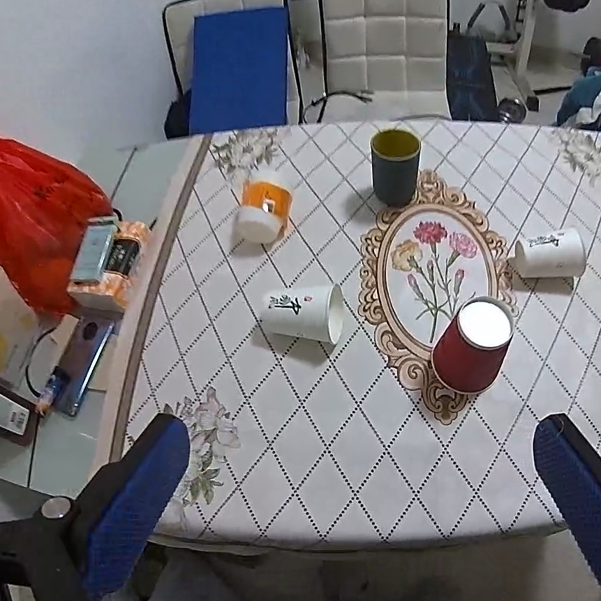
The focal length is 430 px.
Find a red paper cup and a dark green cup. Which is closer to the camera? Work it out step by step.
Red paper cup: at (470, 352), depth ≈ 43.2 cm
Dark green cup: at (396, 150), depth ≈ 61.5 cm
Compare the depths: 43.2 < 61.5
Answer: red paper cup
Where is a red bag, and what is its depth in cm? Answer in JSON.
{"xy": [24, 203], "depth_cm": 50.0}
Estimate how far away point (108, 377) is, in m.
0.528
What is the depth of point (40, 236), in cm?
52.5
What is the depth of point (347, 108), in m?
1.309
